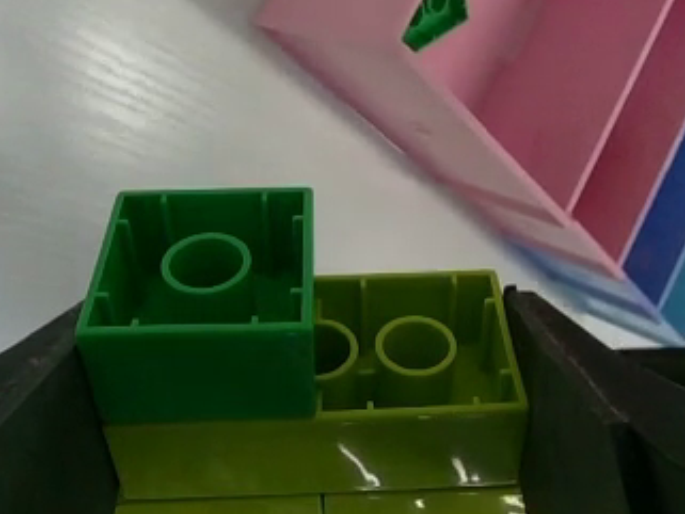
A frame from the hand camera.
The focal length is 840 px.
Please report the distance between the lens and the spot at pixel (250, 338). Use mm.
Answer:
117
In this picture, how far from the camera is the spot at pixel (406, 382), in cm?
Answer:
13.0
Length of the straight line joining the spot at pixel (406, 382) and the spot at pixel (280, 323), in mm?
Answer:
24
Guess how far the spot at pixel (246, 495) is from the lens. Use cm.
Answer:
13.8
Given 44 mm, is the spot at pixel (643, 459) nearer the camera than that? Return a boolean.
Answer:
False
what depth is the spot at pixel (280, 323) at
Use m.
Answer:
0.118
